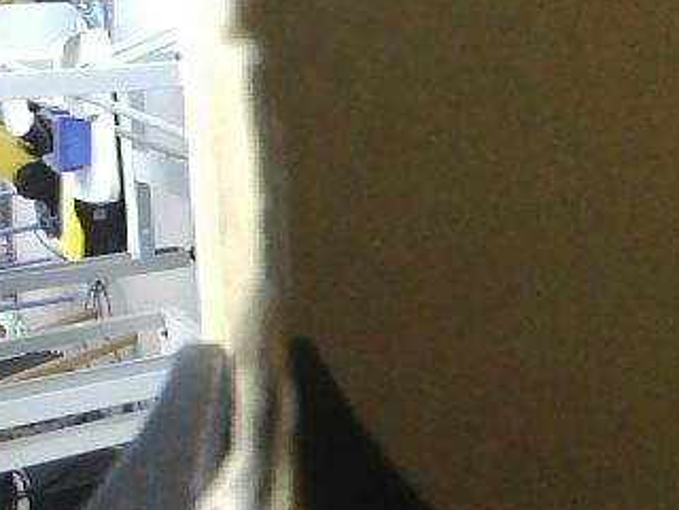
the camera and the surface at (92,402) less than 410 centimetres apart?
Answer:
Yes
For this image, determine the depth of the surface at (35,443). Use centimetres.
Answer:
195
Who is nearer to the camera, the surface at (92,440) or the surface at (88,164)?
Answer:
surface at (92,440)
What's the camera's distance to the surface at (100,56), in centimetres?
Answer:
250
